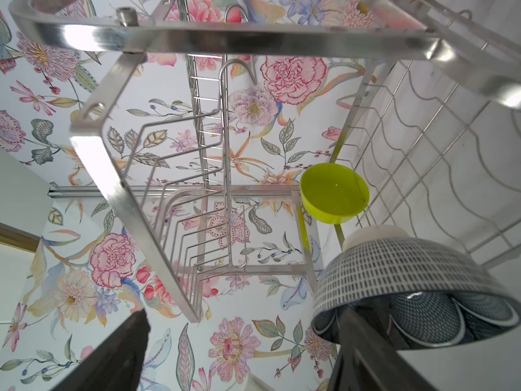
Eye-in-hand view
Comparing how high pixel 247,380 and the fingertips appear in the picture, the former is lower.
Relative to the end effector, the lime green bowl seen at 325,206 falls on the right.
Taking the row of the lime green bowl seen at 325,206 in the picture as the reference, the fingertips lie below it.
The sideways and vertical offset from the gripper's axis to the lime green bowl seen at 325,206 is 141 millimetres to the right and 96 millimetres down.
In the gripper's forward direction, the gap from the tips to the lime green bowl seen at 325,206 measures 259 millimetres.
